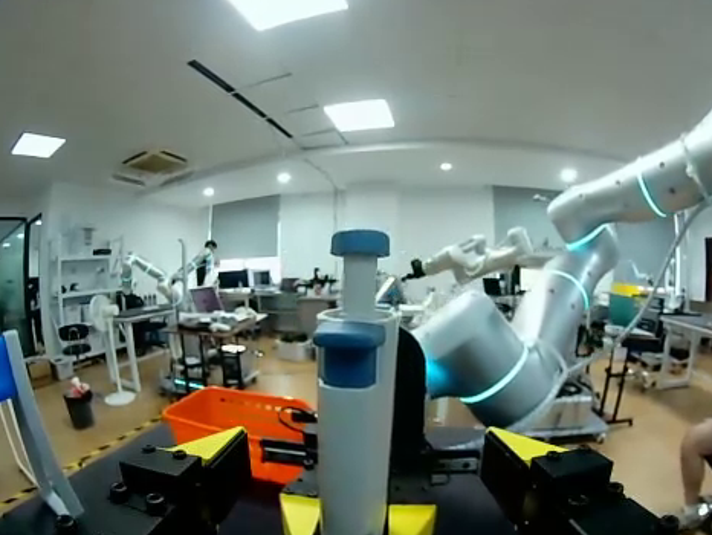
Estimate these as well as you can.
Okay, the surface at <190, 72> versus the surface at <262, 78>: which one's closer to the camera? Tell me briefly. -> I'd say the surface at <190, 72>.
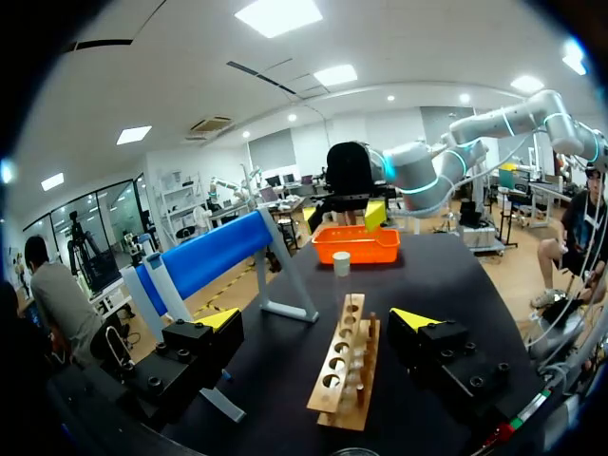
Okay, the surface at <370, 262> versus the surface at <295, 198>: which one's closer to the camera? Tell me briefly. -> I'd say the surface at <370, 262>.
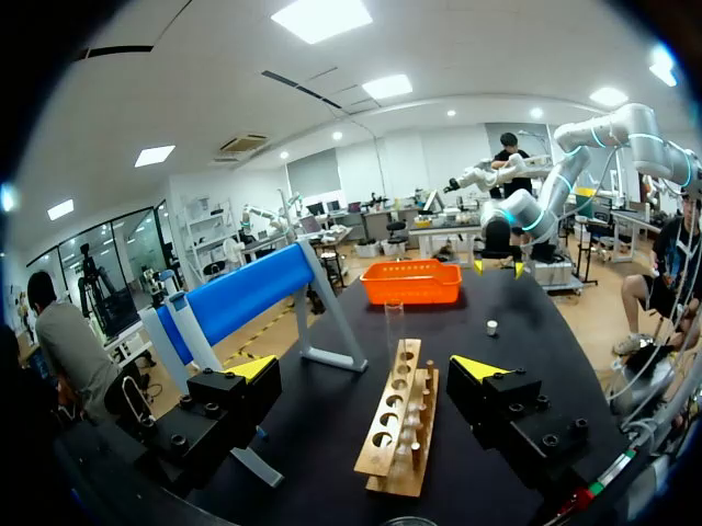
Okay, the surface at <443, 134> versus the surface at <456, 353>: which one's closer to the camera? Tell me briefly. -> I'd say the surface at <456, 353>.
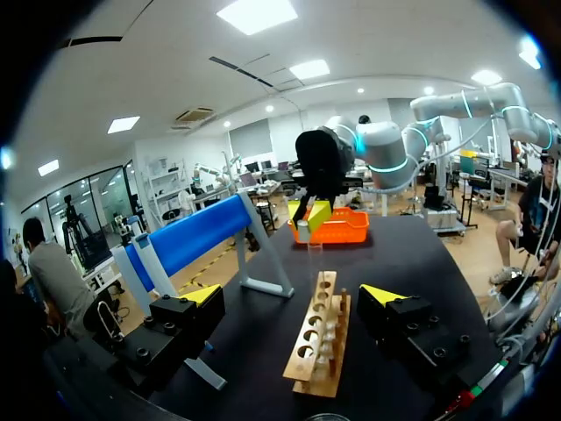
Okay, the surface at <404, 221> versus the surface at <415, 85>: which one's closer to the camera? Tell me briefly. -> I'd say the surface at <404, 221>.
